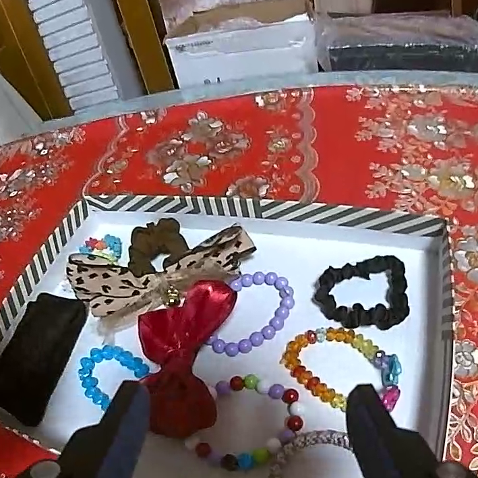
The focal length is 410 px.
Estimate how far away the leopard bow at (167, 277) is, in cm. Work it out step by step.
True size ≈ 13.2 cm
Edge pixels: (76, 294), (238, 265)
Apparent size = √((238 - 76)² + (294 - 265)²) = 165 px
Depth = focal length · true size / apparent size = 410 · 13.2 / 165 = 32.8 cm
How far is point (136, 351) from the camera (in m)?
0.295
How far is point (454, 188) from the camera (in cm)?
35.0
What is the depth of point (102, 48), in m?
1.012
